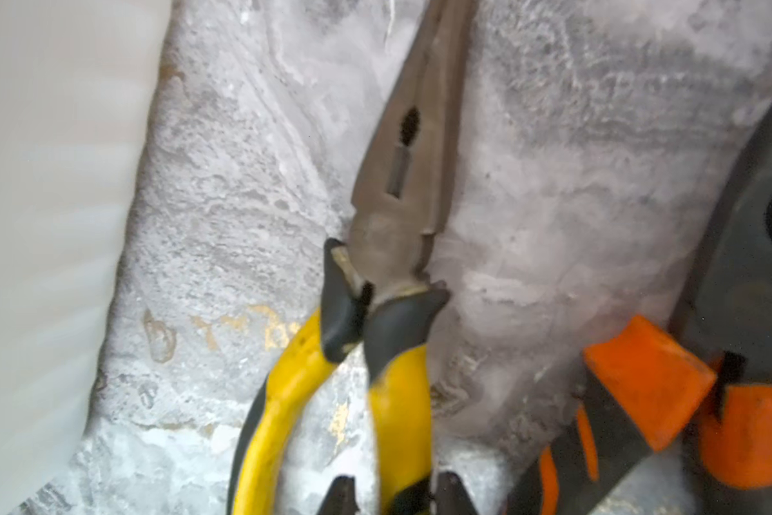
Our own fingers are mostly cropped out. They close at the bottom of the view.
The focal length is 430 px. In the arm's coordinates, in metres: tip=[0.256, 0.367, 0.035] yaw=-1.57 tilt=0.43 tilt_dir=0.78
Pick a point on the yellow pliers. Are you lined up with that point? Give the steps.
Yellow pliers: pixel (379, 305)
Spot straight below the gripper: (405, 501)
Gap right in the image: about -0.006 m
Gap up in the image: about 0.041 m
Image right, in the arm's axes = (cos(yaw), sin(yaw)) = (cos(-1.57), sin(-1.57)) = (0.001, -1.000)
Image up, in the arm's axes = (-sin(yaw), cos(yaw)) = (1.000, 0.001)
Move = gap right * image right + gap up * image up = -0.006 * (0.001, -1.000) + 0.041 * (1.000, 0.001) = (0.041, 0.006) m
New position = tip + move = (0.256, 0.367) + (0.041, 0.006) = (0.297, 0.373) m
Distance to move = sqrt(0.041^2 + 0.006^2) = 0.041 m
Lined up (within 0.02 m)? 0.041 >= 0.02, so no
